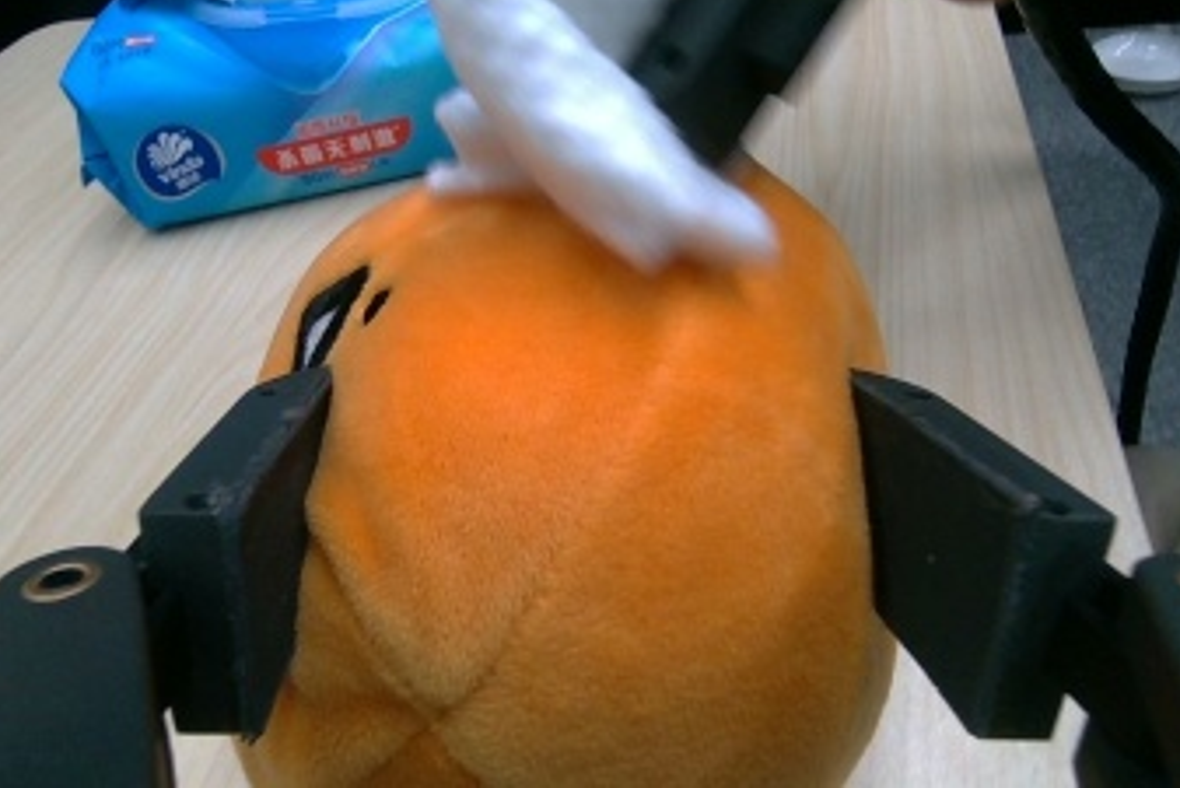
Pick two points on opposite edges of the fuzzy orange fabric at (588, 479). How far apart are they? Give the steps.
Real span ≈ 5.8 cm
Opposite edges: (312, 484), (858, 475)
Apparent span = sqrt((858 - 312)^2 + (484 - 475)^2) = 546 px
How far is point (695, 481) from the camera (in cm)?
6.9
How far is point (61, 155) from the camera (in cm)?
38.8
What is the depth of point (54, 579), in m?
0.063
